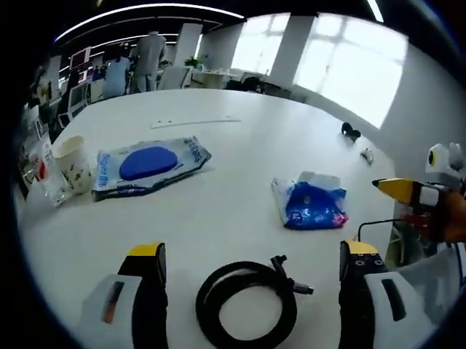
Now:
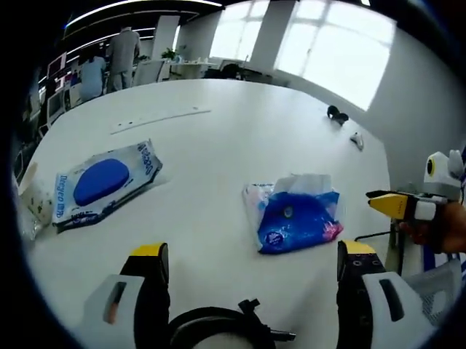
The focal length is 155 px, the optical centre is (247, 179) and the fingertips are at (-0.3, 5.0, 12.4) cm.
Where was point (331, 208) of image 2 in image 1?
[339, 201]
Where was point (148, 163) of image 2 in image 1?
[196, 153]
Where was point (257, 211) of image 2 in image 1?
[285, 195]
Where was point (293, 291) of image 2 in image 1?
[309, 259]
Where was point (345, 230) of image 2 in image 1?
[350, 220]
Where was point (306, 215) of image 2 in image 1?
[320, 204]
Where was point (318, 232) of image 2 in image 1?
[329, 218]
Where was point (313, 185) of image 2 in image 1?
[326, 182]
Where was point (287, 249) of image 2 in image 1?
[305, 227]
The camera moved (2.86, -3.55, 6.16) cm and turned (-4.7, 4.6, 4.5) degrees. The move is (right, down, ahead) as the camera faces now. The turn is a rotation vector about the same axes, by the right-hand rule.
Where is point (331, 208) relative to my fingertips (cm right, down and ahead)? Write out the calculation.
In image 1: (339, 201)
Lens distortion: noticeable, but triangulation still works here
Without the rotation = (339, 201) rotated by (4.7, -4.6, -4.5) degrees = (323, 181)
Parallax in y = 181 − 208 = -27 px
Pixels from centre = 181 − 179 = 2 px
Depth = (focal length × move down − pixels from centre × move ahead) ÷ parallax = (155 × (-3.55) − 2 × 6.16) ÷ (-27) = (-550.25 − 12.32) ÷ (-27) = -562.57 ÷ (-27) = 20.8 cm
Right of the camera ≈ 12.9 cm
Down from the camera ≈ 4.5 cm
Offset = (right, down, depth) − fingertips = (12.9, 4.5, 20.8) − (-0.3, 5.0, 12.4) = (13.2, -0.5, 8.4) cm
Between the fingers? no
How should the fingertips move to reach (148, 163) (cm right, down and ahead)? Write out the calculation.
In image 1: (196, 153)
Lens distortion: too large to triangulate
Depth by eye ≈ 19.2 cm
Right of the camera ≈ -14.5 cm
Down from the camera ≈ -2.3 cm
Offset = (right, down, depth) − fingertips = (-14.5, -2.3, 19.2) − (-0.3, 5.0, 12.4) = (-14.2, -7.3, 6.8) cm
Between the fingers? no
